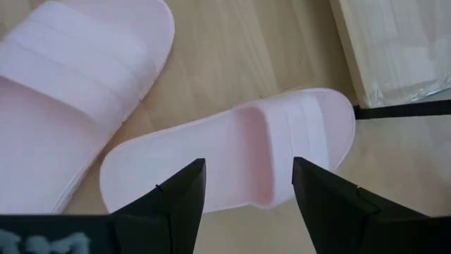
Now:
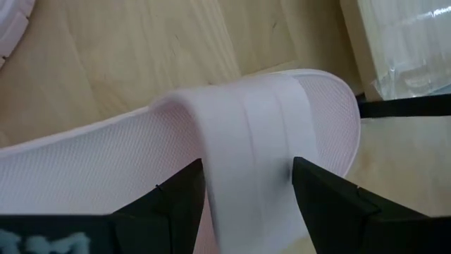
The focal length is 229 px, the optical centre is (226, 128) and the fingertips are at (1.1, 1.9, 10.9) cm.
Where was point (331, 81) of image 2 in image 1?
[337, 96]
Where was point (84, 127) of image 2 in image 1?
[194, 119]
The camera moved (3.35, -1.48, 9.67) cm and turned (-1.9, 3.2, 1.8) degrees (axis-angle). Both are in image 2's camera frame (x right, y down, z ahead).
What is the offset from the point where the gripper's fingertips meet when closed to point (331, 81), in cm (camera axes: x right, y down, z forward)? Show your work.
Match in image 1: (337, 96)
Lens distortion: small
Corrected for the turn = (337, 96) rotated by (1.9, -3.2, -1.8) degrees = (321, 86)
Shift in x = 321 - 331 = -10 px
Pixels from centre = 321 - 226 = 95 px
Depth = (focal length * move right - pixels from centre * move ahead) / shift = (229 * 3.35 - 95 * 9.67) / (-10) = (767.15 - 918.65) / (-10) = -151.5 / (-10) = 15.2 cm
Right of the camera = (x - centre x) * depth / focal length = (331 - 226) * 15.2 / 229 = 7.0 cm
Down from the camera = (y - centre y) * depth / focal length = (81 - 128) * 15.2 / 229 = -3.1 cm
From the fingertips = (right, down, depth) - fingertips = (7.0, -3.1, 15.2) - (1.1, 1.9, 10.9) = (5.9, -5.0, 4.3) cm
Between the fingers? no
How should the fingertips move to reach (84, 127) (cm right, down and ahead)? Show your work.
Match in image 1: (194, 119)
Lens distortion: small
Corrected for the turn = (194, 119) rotated by (1.9, -3.2, -1.8) degrees = (180, 112)
Shift in x = 180 - 84 = 96 px
Pixels from centre = 180 - 226 = -46 px
Depth = (focal length * move right - pixels from centre * move ahead) / shift = (229 * 3.35 - (-46) * 9.67) / 96 = (767.15 - (-444.82)) / 96 = 1211.97 / 96 = 12.6 cm
Right of the camera = (x - centre x) * depth / focal length = (84 - 226) * 12.6 / 229 = -7.8 cm
Down from the camera = (y - centre y) * depth / focal length = (127 - 128) * 12.6 / 229 = -0.1 cm
From the fingertips = (right, down, depth) - fingertips = (-7.8, -0.1, 12.6) - (1.1, 1.9, 10.9) = (-8.9, -2.0, 1.7) cm
Between the fingers? no
